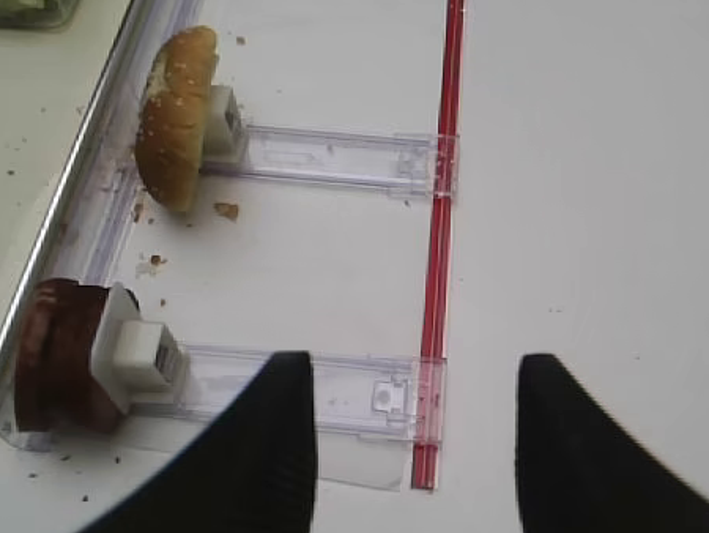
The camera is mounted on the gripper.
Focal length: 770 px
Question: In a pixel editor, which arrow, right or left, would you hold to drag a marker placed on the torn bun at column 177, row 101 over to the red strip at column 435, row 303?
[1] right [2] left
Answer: 1

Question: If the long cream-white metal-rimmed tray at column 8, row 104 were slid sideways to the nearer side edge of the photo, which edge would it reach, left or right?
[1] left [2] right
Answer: 1

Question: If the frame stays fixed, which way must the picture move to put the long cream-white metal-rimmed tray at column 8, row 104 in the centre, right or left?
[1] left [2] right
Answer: 2

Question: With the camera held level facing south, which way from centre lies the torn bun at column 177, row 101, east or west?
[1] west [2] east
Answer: 2

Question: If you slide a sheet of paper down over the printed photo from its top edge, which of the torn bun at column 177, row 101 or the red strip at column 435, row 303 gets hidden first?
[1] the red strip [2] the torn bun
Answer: 2

